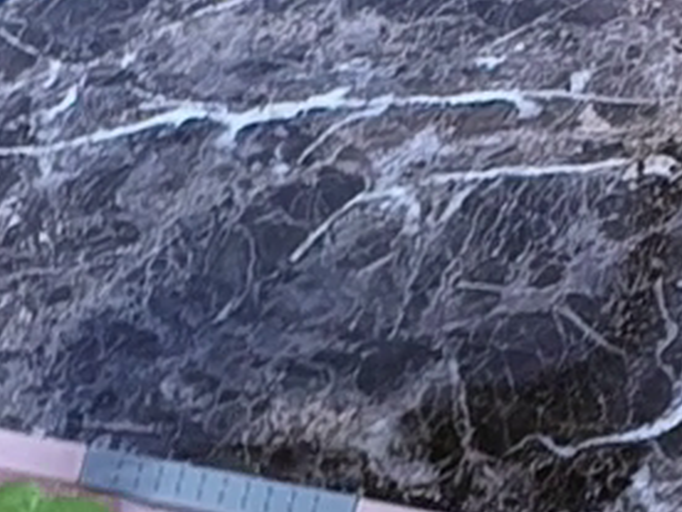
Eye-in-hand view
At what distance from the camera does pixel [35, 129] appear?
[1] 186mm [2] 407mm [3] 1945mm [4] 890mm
[2] 407mm
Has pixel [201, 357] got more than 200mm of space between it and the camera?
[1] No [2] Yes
[2] Yes
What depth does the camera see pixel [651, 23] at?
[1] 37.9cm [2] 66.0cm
[1] 37.9cm
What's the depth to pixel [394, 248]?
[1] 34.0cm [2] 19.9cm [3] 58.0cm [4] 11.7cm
[1] 34.0cm
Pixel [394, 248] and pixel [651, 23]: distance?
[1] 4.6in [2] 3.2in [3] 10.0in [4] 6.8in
[4] 6.8in
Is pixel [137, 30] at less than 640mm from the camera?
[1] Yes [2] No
[1] Yes
